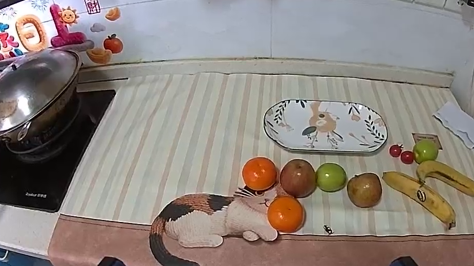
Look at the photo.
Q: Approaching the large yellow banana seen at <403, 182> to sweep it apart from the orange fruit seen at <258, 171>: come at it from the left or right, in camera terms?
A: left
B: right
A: A
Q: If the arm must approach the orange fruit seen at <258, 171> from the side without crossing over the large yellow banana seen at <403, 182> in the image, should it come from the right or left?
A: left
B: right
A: A
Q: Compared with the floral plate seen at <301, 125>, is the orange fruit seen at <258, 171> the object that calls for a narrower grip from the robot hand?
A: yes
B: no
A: A
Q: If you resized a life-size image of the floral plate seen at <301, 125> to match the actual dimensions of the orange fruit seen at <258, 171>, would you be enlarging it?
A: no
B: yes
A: A
